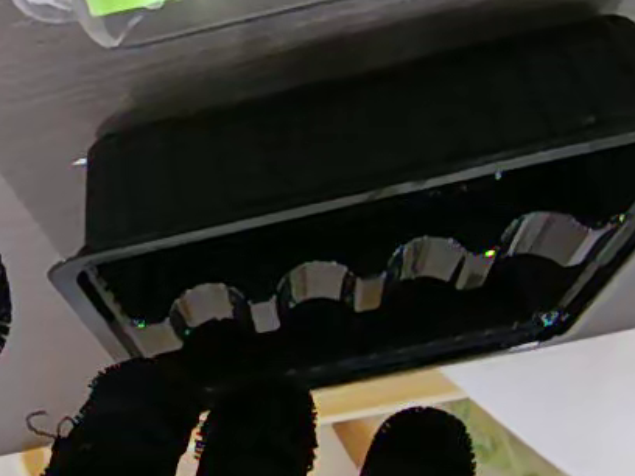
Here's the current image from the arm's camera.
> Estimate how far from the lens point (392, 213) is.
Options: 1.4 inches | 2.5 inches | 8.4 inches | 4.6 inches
8.4 inches
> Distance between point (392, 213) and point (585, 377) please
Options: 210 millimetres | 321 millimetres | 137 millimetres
321 millimetres
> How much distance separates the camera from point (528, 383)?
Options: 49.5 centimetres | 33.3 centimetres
49.5 centimetres
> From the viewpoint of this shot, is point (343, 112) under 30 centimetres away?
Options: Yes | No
Yes
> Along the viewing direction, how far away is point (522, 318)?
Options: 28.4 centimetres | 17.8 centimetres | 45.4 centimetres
28.4 centimetres
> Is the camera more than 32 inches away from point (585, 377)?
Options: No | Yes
No
